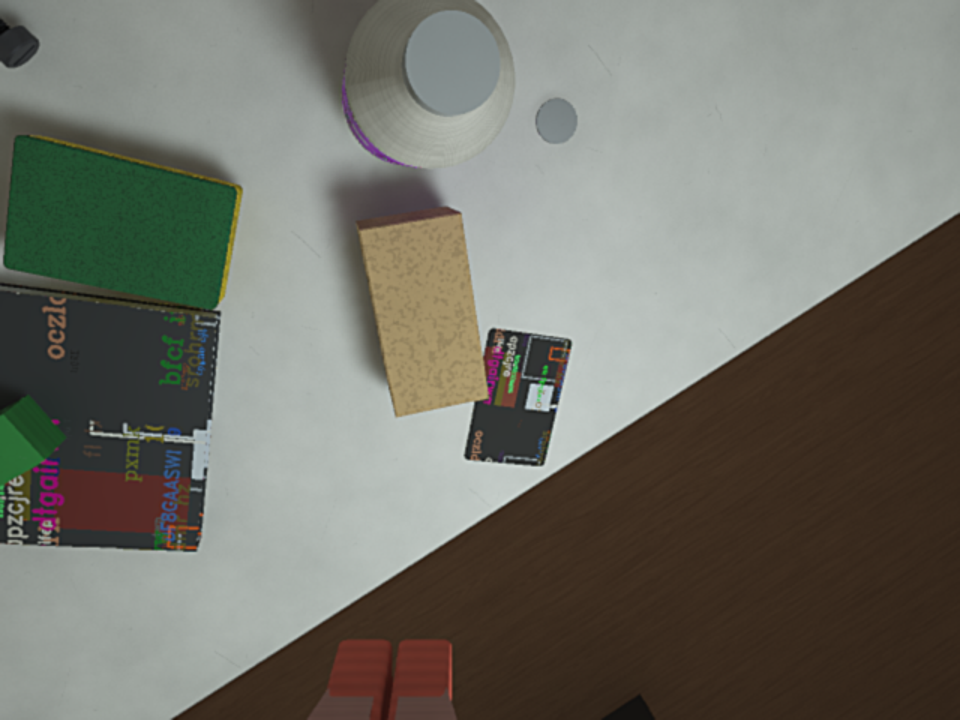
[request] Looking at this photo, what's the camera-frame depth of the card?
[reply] About 41.7 centimetres from the camera.
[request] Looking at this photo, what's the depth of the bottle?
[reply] About 21.0 centimetres from the camera.
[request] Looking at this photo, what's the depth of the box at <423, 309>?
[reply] About 34.2 centimetres from the camera.
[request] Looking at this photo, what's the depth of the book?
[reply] About 35.5 centimetres from the camera.
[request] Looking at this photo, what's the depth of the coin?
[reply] About 37.3 centimetres from the camera.
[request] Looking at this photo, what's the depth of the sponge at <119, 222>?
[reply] About 31.9 centimetres from the camera.
